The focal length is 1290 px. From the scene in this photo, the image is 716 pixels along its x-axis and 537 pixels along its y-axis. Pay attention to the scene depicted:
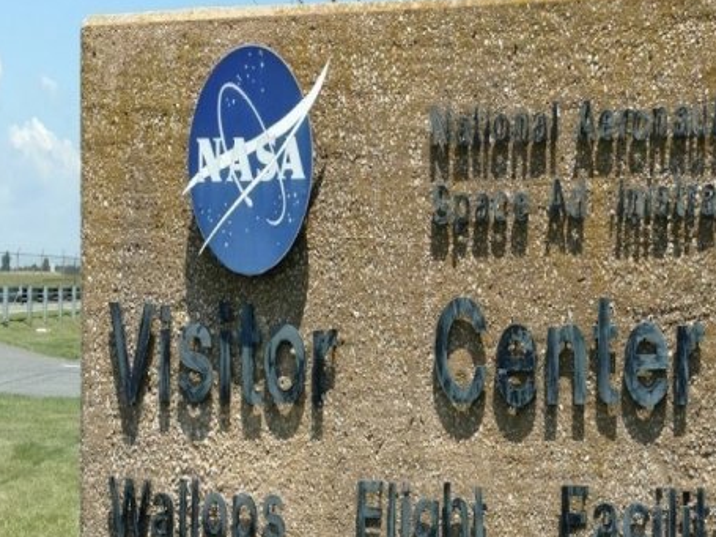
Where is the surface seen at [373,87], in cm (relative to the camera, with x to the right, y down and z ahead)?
(8, -83, 598)

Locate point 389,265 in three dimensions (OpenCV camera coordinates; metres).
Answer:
(0.15, -0.01, 5.90)

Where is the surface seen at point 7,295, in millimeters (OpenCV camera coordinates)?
(-10132, 790, 38194)

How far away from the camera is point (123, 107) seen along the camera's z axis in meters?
6.43

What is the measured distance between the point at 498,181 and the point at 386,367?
985 mm

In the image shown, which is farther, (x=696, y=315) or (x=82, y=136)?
(x=82, y=136)

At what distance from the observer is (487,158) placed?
576 centimetres

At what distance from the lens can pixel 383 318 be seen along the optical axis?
588cm

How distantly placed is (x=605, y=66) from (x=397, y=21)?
991mm

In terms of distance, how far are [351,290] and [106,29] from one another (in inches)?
72.3

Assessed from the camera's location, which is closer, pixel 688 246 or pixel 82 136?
pixel 688 246

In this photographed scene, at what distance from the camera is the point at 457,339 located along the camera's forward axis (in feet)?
18.9

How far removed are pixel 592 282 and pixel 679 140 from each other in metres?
0.72

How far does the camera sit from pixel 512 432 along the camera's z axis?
5671 mm

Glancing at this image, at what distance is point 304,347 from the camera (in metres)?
6.01

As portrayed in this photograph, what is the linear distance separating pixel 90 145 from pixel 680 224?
9.51 ft

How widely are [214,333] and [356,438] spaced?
87 cm

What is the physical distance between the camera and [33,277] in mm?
64464

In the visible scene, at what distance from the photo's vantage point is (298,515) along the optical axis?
5.97m

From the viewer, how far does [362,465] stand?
588 cm
